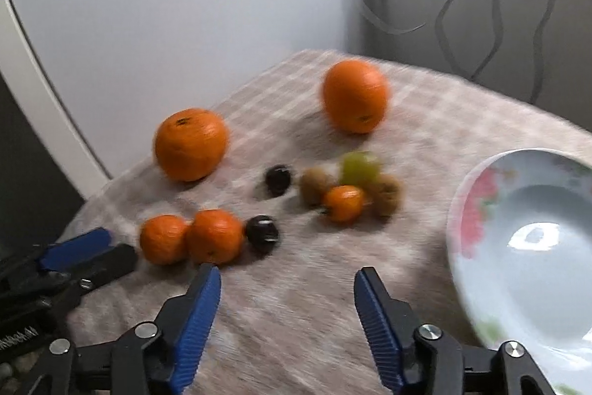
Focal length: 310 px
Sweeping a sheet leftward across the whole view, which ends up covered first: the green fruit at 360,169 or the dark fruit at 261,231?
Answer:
The green fruit.
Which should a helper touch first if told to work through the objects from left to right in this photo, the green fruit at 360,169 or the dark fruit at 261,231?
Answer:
The dark fruit.
